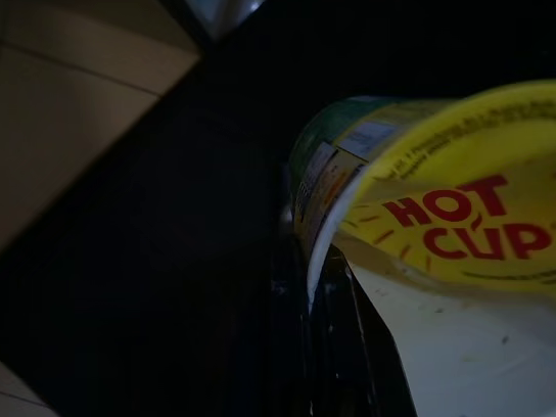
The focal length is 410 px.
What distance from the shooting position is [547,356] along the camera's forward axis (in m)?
0.122

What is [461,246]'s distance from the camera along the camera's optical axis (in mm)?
153

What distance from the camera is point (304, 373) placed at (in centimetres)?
7.0

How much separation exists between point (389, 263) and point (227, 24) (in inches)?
19.29

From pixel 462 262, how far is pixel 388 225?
0.091ft

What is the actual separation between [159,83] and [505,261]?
561 mm

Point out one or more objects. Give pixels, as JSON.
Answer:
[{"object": "yellow Hot Cup noodle cup", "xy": [454, 230]}]

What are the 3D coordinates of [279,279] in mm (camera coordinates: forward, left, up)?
(81, 0, -14)

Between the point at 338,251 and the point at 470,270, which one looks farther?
the point at 470,270

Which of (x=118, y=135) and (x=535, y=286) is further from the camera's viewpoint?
(x=118, y=135)

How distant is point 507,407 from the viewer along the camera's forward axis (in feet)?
0.385

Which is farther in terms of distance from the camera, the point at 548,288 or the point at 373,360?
the point at 548,288

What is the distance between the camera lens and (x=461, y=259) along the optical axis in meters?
0.143

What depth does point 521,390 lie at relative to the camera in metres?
0.119

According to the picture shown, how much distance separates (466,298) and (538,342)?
0.074 ft

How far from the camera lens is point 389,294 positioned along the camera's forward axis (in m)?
0.145

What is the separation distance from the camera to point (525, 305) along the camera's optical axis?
12.9 cm

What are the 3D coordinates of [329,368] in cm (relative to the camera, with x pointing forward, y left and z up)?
(7.0, -0.9, -2.7)
